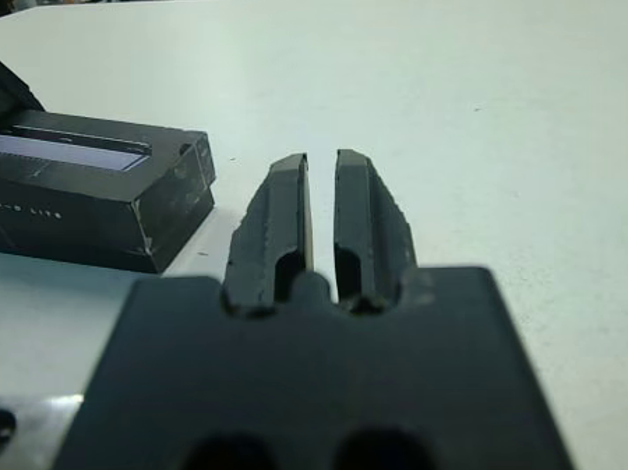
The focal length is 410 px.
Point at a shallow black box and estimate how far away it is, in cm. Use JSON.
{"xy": [77, 190], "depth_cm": 15.1}
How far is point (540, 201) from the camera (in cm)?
18.3
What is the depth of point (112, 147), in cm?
17.0
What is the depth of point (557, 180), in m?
0.195
